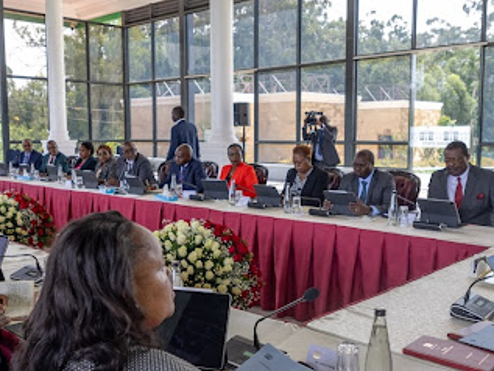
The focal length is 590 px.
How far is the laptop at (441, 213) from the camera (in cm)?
397.9
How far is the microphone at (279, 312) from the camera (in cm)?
158.7
